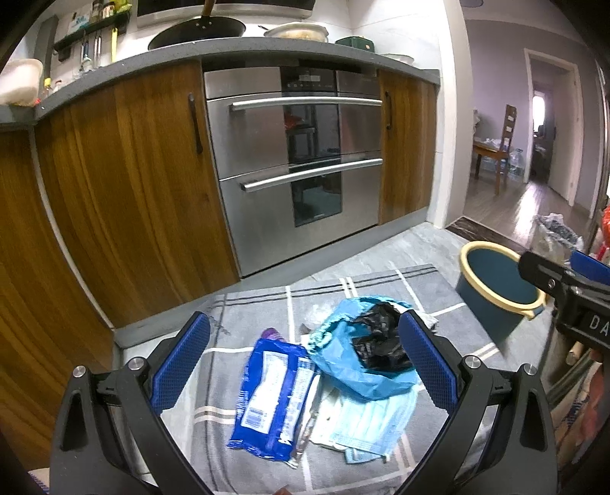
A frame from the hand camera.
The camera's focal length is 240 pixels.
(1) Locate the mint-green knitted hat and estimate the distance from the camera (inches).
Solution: This photo doesn't show any mint-green knitted hat.
(2) Between point (x=357, y=200) and point (x=420, y=236), how far is it? No need to be exact.
Solution: Around 18 inches.
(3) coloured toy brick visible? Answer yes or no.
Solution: no
(4) Looking at this photo, what's the depth of the blue plastic bag at (x=343, y=366)? No need to be exact.
Solution: Maybe 10 inches.
(5) Could you tell me how far apart the blue snack wrapper at (x=275, y=396) and point (x=338, y=224) really are? No need to be exact.
Solution: Approximately 26 inches.
